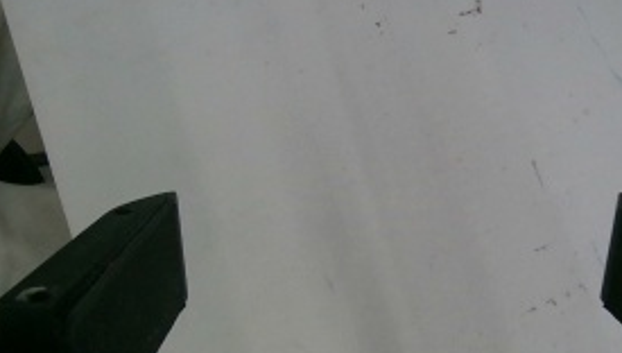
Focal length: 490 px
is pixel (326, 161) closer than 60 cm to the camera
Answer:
Yes
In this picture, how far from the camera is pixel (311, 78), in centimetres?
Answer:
Roughly 26.7 cm
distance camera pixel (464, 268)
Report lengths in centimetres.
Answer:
Roughly 24.8 cm
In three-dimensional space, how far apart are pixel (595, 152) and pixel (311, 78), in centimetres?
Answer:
Roughly 16.0 cm
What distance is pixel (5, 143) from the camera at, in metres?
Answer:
Roughly 0.462 m
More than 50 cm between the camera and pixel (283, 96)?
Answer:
No
